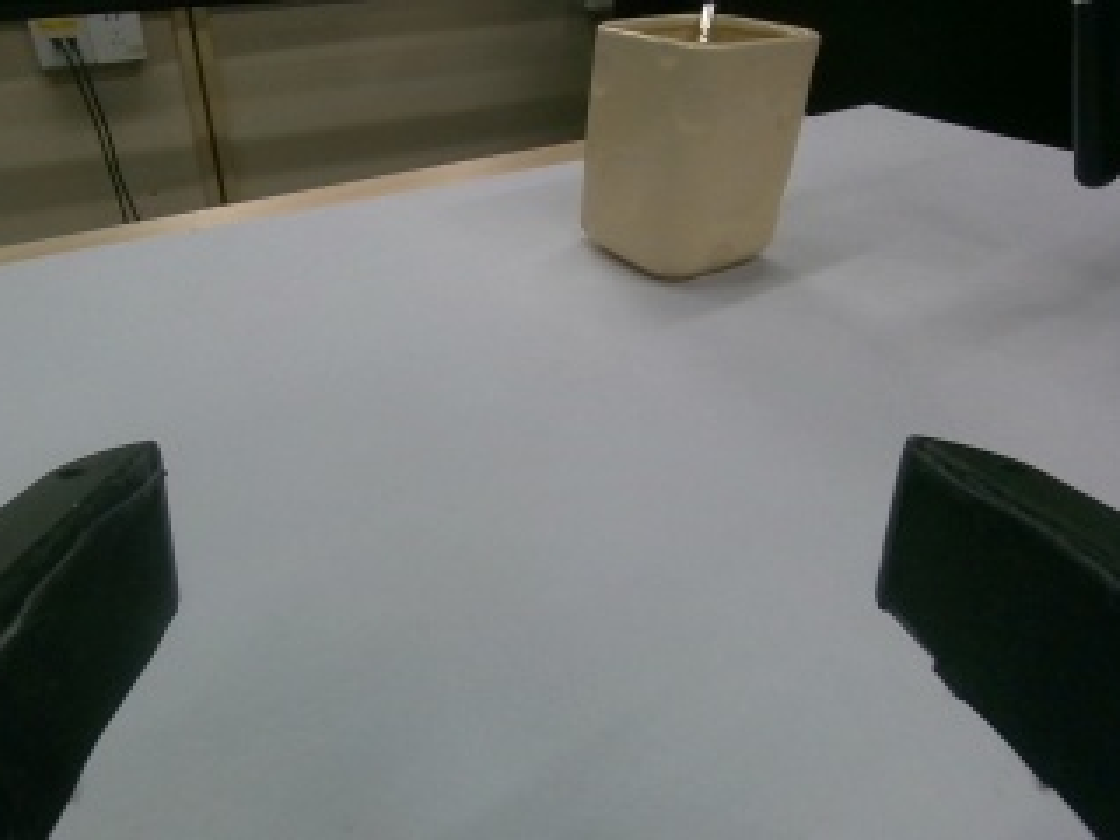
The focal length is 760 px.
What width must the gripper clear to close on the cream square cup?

About 3.7 in.

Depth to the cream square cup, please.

The cream square cup sits about 12.7 in away.

